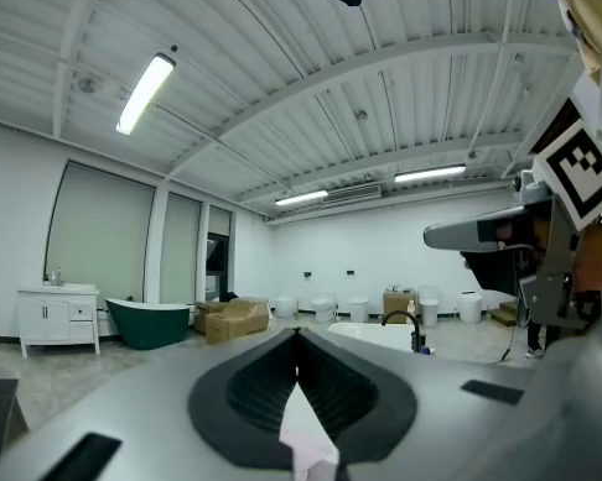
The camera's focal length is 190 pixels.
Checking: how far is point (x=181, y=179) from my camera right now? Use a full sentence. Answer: The distance from the camera to point (x=181, y=179) is 2.88 meters.
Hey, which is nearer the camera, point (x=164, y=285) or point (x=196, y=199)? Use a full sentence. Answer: Comparing point (x=164, y=285) and point (x=196, y=199), the smaller distance from the camera belongs to point (x=164, y=285).
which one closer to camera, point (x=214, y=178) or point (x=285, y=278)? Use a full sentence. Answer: Looking at point (x=214, y=178) and point (x=285, y=278), the camera sits closer to point (x=214, y=178).
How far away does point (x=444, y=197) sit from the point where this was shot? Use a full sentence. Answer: Seen from the camera, point (x=444, y=197) lies at a depth of 3.54 meters.
